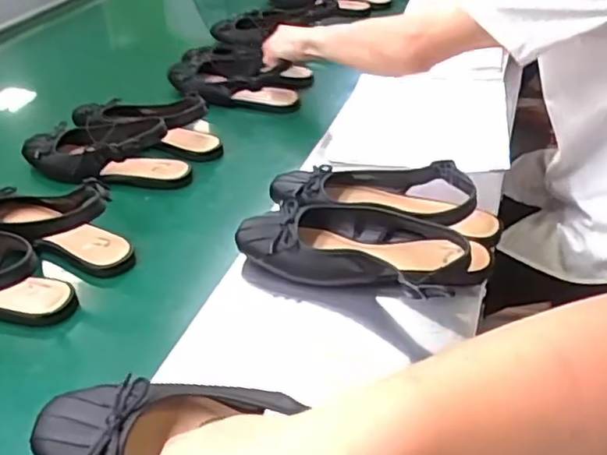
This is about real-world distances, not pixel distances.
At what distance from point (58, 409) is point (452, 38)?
60.9 centimetres

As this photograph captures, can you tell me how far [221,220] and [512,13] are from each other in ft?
1.388

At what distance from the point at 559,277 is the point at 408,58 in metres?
0.396

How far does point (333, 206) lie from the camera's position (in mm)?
631

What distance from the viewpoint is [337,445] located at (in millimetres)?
324

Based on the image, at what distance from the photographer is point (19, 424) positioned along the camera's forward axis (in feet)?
1.642

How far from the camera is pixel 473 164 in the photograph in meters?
1.177

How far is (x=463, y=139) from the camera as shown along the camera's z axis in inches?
44.55

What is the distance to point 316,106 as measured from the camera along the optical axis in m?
1.107

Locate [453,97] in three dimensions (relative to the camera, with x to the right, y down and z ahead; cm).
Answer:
(25.4, -22.0, 104.4)

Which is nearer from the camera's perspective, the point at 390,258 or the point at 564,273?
the point at 390,258

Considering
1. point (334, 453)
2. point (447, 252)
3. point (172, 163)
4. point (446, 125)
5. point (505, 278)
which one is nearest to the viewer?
point (334, 453)

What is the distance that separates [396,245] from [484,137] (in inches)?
23.41

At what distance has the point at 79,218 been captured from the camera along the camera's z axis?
65.1cm

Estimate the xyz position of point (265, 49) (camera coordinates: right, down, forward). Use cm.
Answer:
(-6.4, -30.0, 103.6)

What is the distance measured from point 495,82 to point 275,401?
2.500ft

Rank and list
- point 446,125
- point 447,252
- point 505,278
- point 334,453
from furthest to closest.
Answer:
point 446,125
point 505,278
point 447,252
point 334,453

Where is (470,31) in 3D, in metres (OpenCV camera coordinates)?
(0.204, -0.240, 0.753)

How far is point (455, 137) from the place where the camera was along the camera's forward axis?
3.703 feet

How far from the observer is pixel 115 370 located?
0.572 meters

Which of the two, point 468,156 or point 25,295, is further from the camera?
point 468,156

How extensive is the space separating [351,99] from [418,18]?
1.094 ft

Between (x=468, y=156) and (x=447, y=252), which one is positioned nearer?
(x=447, y=252)
